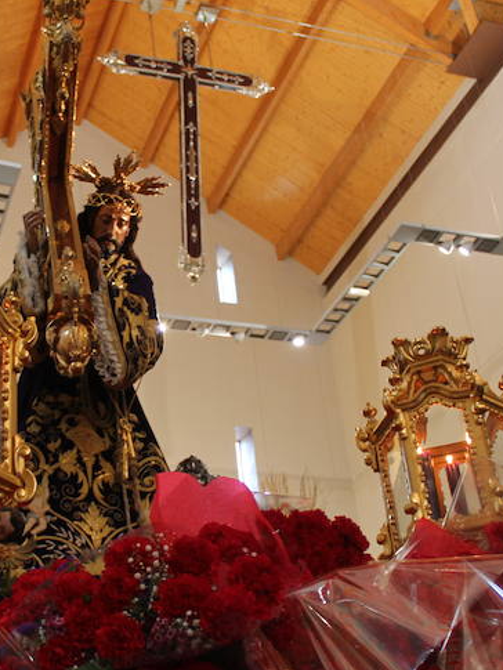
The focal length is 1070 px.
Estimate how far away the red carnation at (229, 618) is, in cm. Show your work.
Edge pixels: (227, 586), (226, 643)
True span: about 6.2 cm
Apparent span = sqrt((227 - 226)^2 + (643 - 586)^2) = 57 px
Depth = focal length * true span / apparent span = 1070 * 6.2 / 57 = 116.4 cm
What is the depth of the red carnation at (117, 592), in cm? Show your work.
Edge pixels: (118, 571), (118, 611)
True span: about 4.6 cm
Apparent span = 611 - 571 = 40 px
Depth = focal length * true span / apparent span = 1070 * 4.6 / 40 = 123.0 cm
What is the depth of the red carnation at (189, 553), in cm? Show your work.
Edge pixels: (168, 552), (218, 552)
True span: about 5.8 cm
Apparent span = 218 - 168 = 50 px
Depth = focal length * true span / apparent span = 1070 * 5.8 / 50 = 124.1 cm
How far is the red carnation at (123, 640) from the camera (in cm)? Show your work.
Edge pixels: (120, 613), (120, 667)
True span: about 5.9 cm
Apparent span = 667 - 613 = 54 px
Depth = focal length * true span / apparent span = 1070 * 5.9 / 54 = 116.9 cm
